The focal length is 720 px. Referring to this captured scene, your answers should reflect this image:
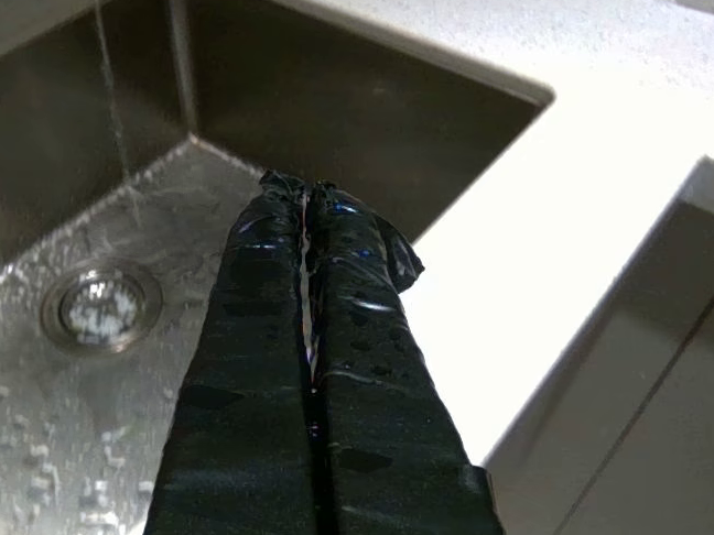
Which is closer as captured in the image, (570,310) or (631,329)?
(570,310)

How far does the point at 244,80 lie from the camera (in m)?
0.681

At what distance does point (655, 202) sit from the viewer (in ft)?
1.517

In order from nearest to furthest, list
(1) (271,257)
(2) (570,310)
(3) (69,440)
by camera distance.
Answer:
1. (1) (271,257)
2. (2) (570,310)
3. (3) (69,440)

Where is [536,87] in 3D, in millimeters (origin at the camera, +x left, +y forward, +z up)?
(-123, 536, 128)

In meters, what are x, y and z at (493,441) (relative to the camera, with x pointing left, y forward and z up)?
(-0.062, 0.353, -0.082)

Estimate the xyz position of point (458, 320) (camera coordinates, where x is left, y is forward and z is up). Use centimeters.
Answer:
(-5.1, 39.5, -2.8)

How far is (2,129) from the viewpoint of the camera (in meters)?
0.585

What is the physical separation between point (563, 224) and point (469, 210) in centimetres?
5.3

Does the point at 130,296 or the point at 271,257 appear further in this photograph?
the point at 130,296

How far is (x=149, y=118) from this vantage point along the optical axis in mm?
727

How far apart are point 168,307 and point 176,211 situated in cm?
11.9

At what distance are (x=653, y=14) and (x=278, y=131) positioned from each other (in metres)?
0.323

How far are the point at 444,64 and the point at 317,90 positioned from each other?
126 mm

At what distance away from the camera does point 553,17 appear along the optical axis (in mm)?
594

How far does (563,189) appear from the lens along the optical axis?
466mm

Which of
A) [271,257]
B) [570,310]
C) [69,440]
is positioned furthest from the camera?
[69,440]

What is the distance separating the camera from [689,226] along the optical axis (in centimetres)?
51.9

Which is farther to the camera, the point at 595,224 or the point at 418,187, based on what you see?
the point at 418,187

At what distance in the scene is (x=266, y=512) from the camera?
0.074 meters

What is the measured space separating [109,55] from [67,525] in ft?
1.378

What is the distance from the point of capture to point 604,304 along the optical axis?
16.64 inches

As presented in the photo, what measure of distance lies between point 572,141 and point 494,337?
0.567 feet
